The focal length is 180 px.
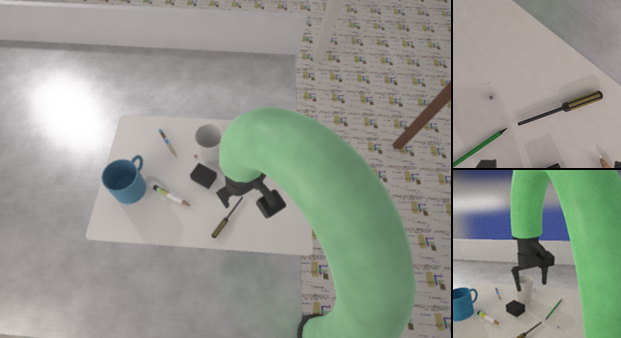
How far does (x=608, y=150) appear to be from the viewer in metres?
0.29

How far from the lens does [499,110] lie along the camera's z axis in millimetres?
282

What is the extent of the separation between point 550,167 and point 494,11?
0.26 meters

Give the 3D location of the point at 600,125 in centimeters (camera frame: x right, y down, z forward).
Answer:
(10.1, 6.6, 28.2)

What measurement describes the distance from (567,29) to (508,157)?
0.22 m

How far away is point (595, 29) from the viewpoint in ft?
0.83

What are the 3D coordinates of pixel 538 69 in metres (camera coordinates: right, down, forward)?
(0.002, -0.021, 0.267)

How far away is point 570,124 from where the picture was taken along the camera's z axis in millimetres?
283

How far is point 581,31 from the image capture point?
10.01 inches

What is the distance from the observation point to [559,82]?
0.27 metres

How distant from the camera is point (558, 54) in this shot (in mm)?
261

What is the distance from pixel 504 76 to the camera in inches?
10.66

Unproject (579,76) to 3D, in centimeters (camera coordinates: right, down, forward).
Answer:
(6.3, -1.2, 26.7)

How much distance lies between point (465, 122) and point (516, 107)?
0.09 meters

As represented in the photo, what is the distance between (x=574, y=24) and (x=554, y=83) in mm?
91

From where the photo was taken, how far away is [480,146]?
0.29 meters
